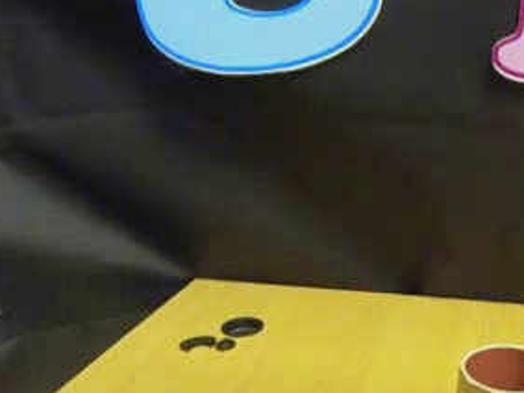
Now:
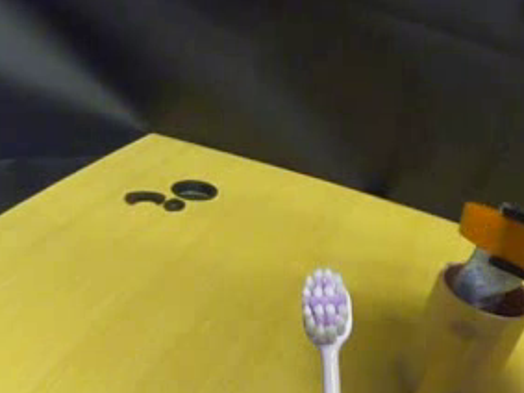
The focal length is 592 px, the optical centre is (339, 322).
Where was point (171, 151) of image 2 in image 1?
[216, 292]
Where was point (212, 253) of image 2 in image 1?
[266, 381]
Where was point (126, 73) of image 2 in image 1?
[158, 227]
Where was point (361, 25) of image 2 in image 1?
[347, 139]
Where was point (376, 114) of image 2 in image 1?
[389, 218]
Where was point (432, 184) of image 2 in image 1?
[460, 271]
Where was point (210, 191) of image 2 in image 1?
[256, 325]
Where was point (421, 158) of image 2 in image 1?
[443, 249]
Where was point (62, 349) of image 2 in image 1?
out of view
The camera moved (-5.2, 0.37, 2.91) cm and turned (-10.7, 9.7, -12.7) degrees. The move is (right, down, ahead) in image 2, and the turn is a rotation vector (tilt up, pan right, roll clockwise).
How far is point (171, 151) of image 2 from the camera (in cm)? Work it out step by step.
Same point in image 1: (216, 292)
Lens distortion: too large to triangulate
Depth by eye ≈ 71.7 cm
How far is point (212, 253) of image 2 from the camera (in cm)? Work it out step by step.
Same point in image 1: (266, 381)
Lens distortion: too large to triangulate
Depth by eye ≈ 54.3 cm
